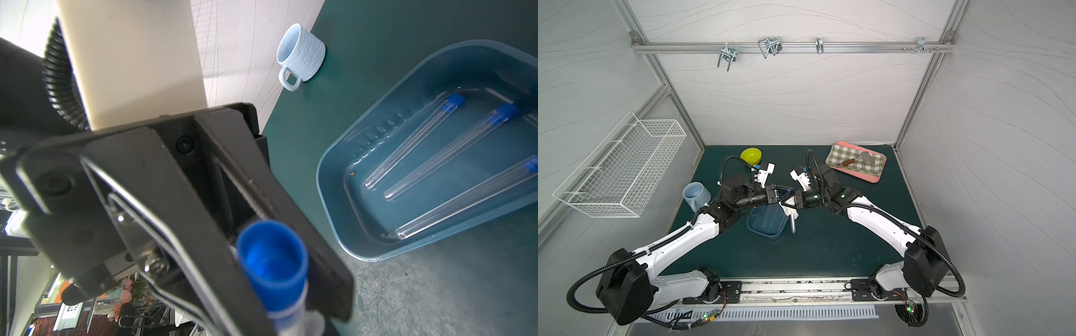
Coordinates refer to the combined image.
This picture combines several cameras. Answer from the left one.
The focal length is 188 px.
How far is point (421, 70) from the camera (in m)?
0.225
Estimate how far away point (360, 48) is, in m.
0.390
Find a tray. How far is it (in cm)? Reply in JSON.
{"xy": [335, 204], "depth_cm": 30.2}
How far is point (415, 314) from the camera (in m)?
0.227
